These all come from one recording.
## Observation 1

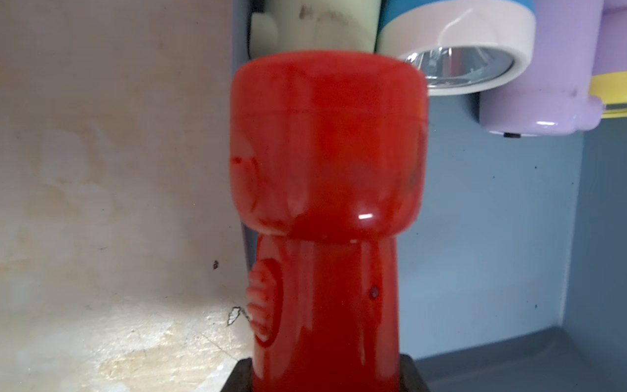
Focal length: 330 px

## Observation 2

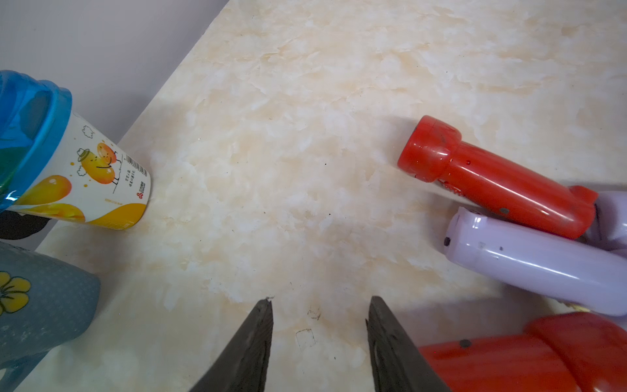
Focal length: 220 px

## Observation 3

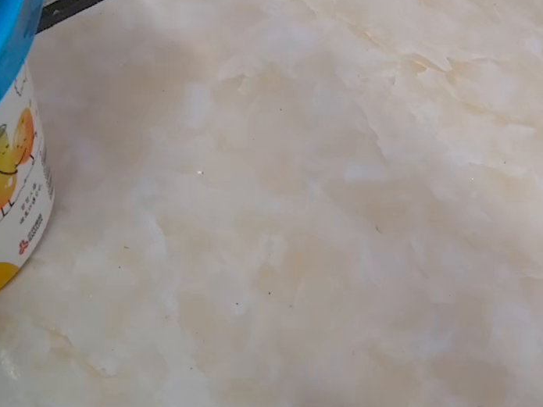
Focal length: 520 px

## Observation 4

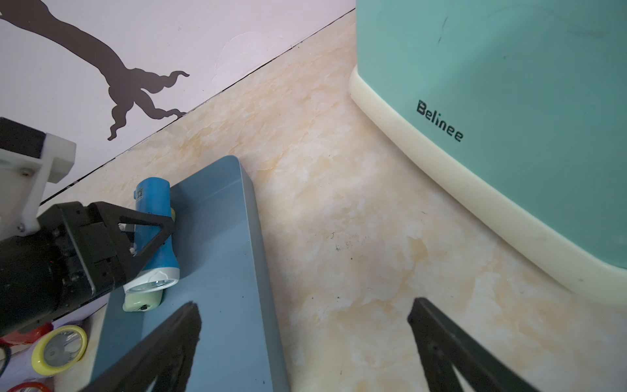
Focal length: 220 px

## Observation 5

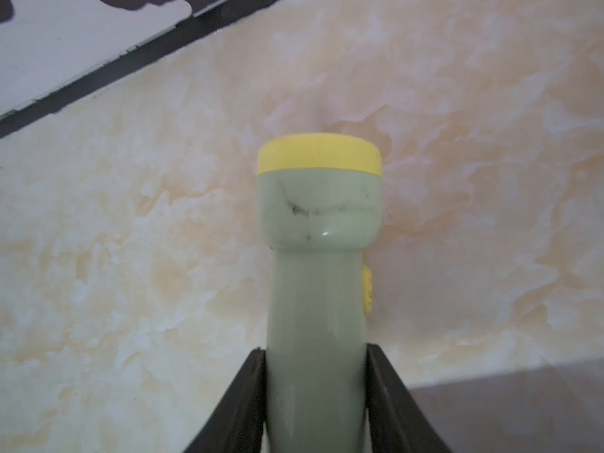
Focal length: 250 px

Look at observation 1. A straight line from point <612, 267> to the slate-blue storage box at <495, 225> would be 6.2 cm long.
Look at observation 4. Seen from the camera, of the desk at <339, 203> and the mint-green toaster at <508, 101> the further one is the desk.
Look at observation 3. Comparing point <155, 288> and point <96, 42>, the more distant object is point <96, 42>.
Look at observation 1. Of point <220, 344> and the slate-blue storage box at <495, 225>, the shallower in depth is point <220, 344>.
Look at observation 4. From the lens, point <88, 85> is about 45.0 cm away.
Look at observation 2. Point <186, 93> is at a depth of 28.8 cm.
